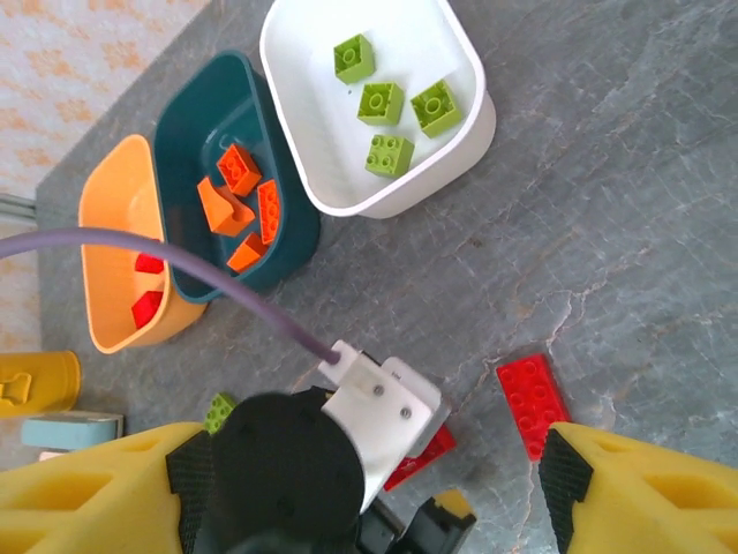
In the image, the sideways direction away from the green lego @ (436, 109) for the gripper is left.
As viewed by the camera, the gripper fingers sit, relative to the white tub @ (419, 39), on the left.
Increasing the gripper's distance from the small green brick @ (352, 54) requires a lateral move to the right.
